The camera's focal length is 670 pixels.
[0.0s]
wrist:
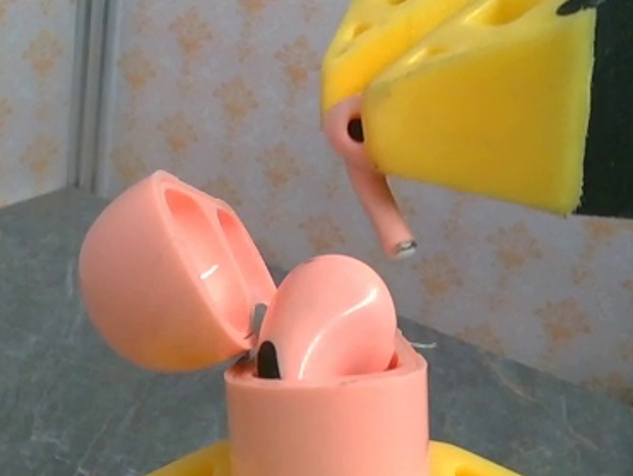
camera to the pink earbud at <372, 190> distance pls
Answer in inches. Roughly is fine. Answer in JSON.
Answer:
{"value_in": 5}
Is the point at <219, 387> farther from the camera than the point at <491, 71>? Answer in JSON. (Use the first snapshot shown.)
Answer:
{"value": true}
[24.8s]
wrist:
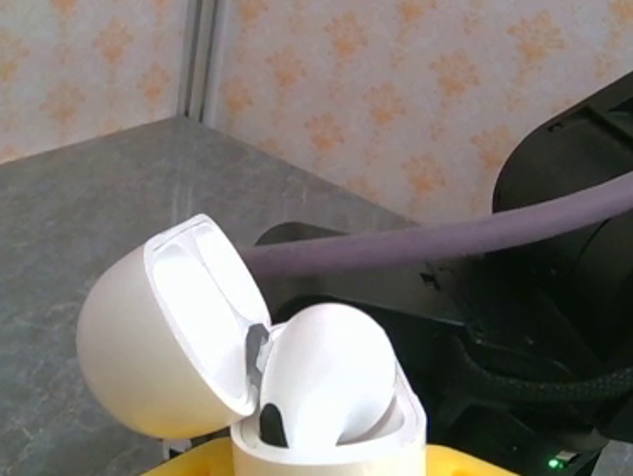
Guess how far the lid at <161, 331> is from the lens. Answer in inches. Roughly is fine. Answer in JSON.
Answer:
{"value_in": 3}
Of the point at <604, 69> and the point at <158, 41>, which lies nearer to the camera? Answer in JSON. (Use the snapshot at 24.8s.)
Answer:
{"value": "point at <604, 69>"}
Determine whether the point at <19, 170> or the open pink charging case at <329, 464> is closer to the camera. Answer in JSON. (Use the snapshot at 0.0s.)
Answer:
{"value": "open pink charging case at <329, 464>"}
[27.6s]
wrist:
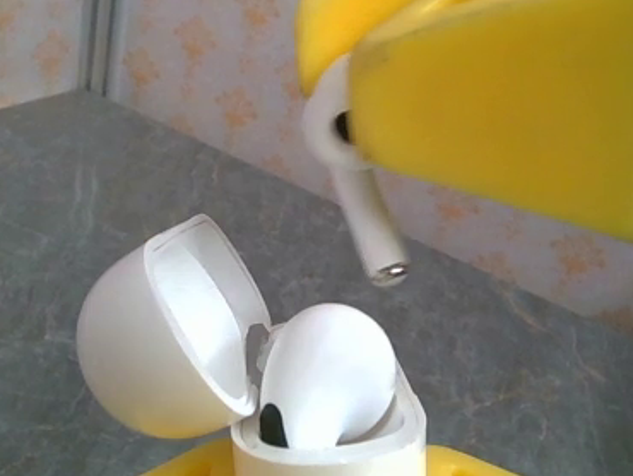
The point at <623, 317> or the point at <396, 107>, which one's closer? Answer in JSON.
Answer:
{"value": "point at <396, 107>"}
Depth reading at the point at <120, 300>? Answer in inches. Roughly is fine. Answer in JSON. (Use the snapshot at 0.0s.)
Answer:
{"value_in": 3}
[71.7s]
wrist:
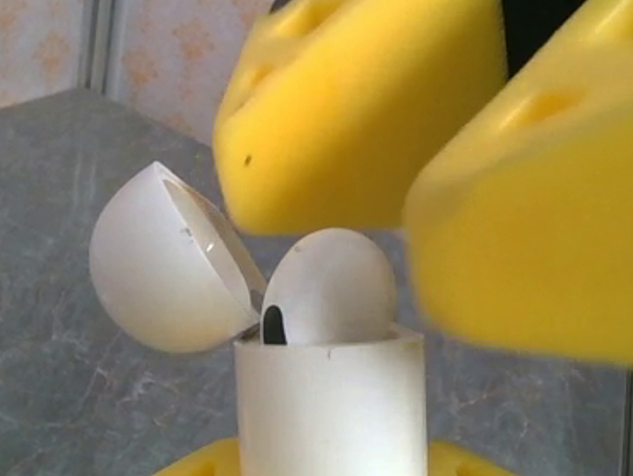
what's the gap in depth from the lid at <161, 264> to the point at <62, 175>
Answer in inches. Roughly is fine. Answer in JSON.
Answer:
{"value_in": 23}
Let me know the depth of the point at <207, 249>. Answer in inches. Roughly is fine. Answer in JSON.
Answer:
{"value_in": 3}
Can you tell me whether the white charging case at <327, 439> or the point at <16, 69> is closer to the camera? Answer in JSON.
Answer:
{"value": "white charging case at <327, 439>"}
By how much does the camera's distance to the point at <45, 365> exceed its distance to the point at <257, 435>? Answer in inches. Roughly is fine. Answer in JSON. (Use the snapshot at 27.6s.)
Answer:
{"value_in": 14}
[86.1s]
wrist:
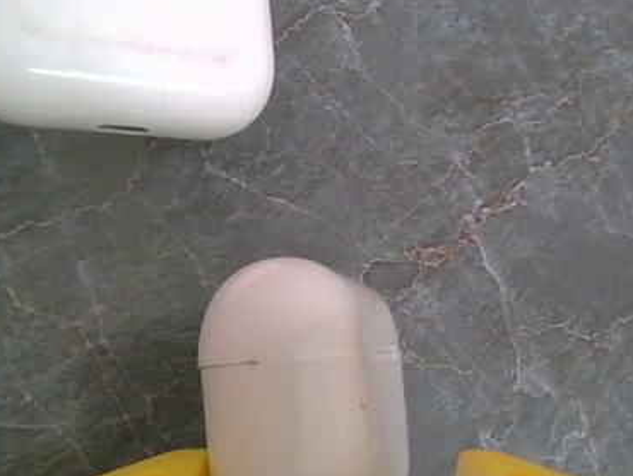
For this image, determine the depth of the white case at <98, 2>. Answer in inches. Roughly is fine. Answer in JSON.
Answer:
{"value_in": 4}
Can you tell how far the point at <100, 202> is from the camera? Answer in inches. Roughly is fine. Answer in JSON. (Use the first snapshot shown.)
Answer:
{"value_in": 33}
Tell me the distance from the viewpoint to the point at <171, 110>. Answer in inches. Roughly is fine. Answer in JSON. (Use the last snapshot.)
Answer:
{"value_in": 5}
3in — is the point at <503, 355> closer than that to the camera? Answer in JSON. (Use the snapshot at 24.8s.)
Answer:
{"value": false}
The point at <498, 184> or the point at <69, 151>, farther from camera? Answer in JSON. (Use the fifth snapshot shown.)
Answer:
{"value": "point at <498, 184>"}
